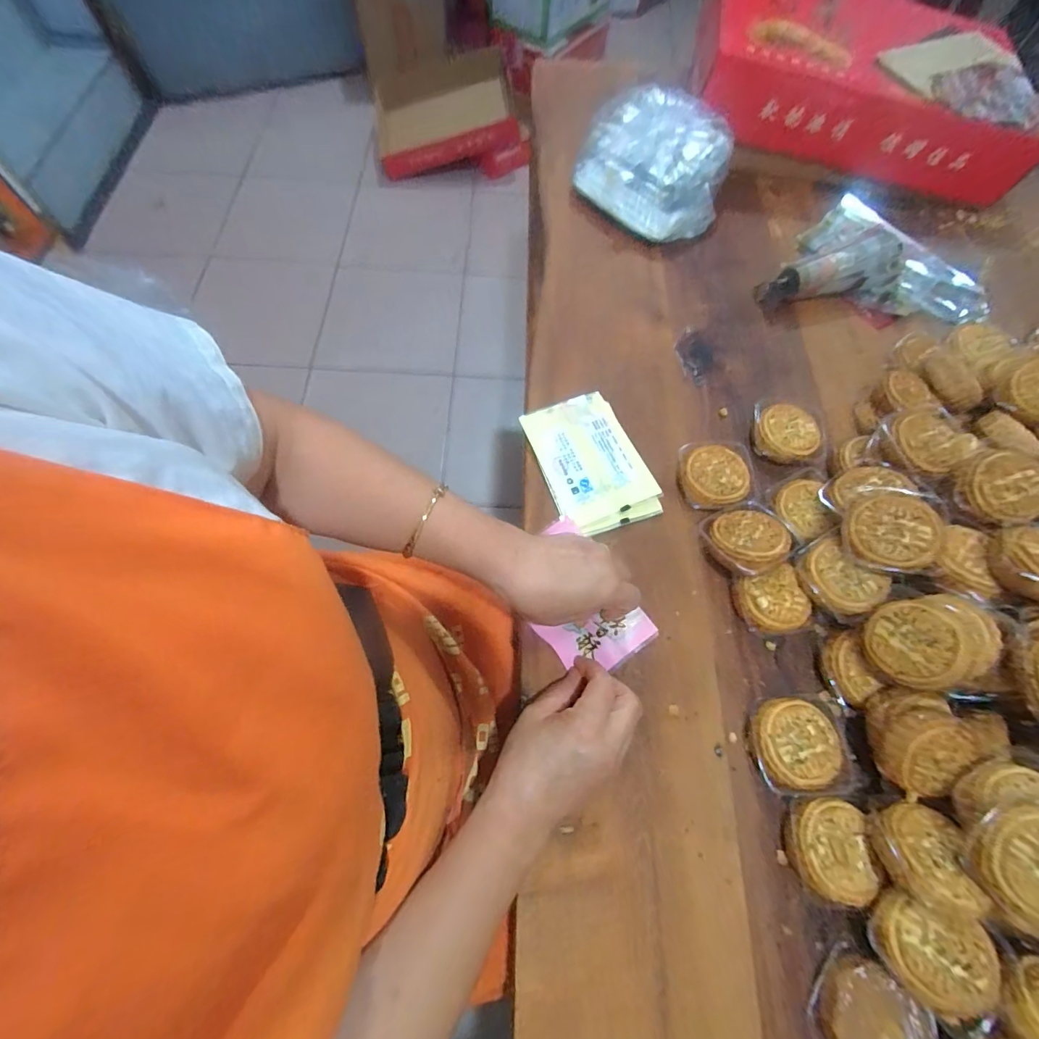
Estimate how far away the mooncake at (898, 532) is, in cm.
40.3
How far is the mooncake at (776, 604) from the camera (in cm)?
44.7
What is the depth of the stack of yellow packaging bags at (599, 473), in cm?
50.7
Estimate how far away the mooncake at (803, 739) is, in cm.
40.0
